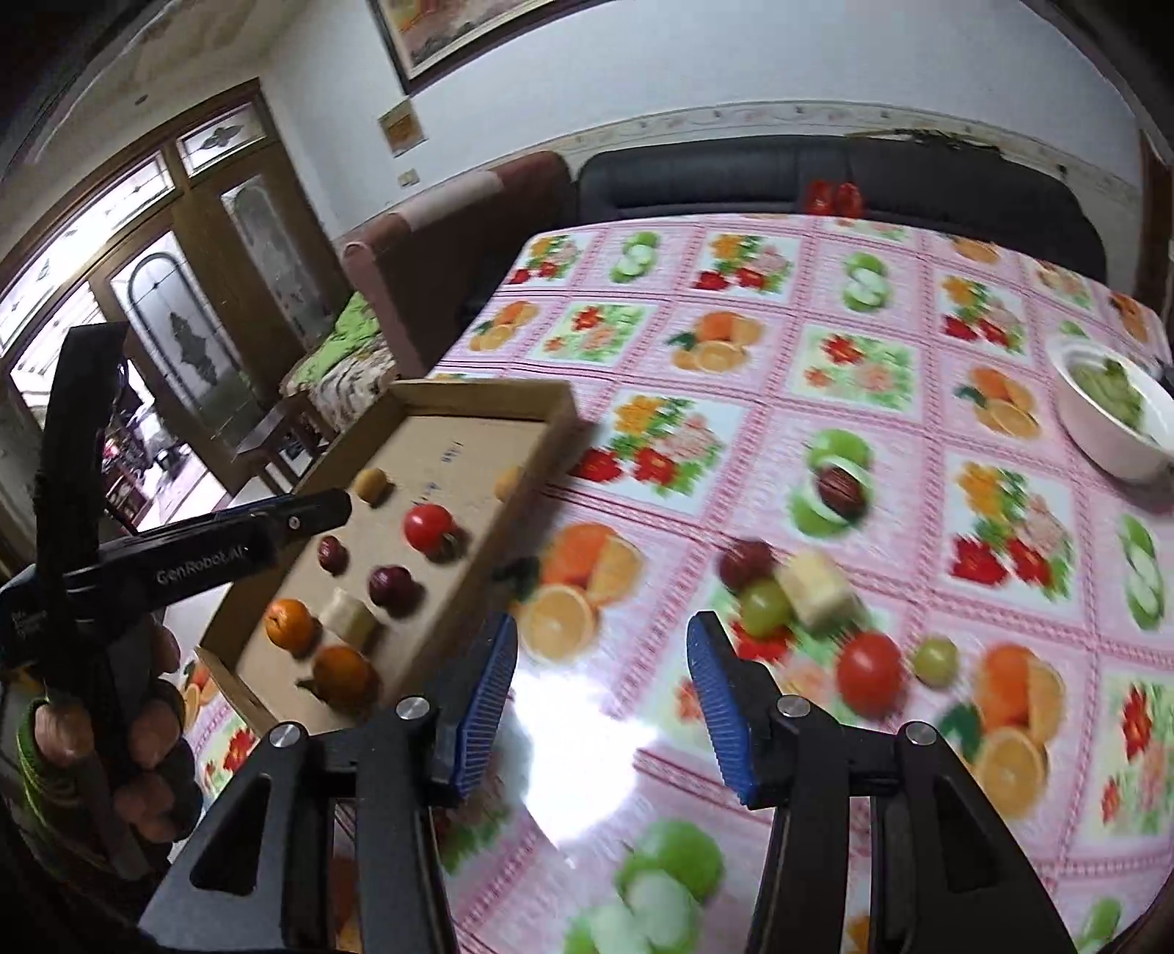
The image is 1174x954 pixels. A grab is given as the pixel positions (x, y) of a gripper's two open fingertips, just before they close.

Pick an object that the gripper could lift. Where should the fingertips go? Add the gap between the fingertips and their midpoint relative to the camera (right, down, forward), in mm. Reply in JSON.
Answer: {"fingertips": [[809, 685], [911, 672]], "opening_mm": 50, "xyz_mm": [114, 76, 162]}

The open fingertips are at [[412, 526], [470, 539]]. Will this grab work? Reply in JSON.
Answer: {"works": true}

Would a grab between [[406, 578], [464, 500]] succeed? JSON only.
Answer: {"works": false, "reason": "blocked"}

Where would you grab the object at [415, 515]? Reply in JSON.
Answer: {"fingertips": [[395, 553], [481, 522]]}

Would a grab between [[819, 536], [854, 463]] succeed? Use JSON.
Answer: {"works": true}

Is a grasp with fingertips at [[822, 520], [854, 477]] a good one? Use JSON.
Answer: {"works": true}

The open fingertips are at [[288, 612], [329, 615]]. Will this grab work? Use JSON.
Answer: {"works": true}

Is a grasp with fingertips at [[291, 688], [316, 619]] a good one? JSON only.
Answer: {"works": false, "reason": "finger_hits_object"}

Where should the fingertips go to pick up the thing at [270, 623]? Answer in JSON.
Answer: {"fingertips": [[289, 666], [316, 600]]}

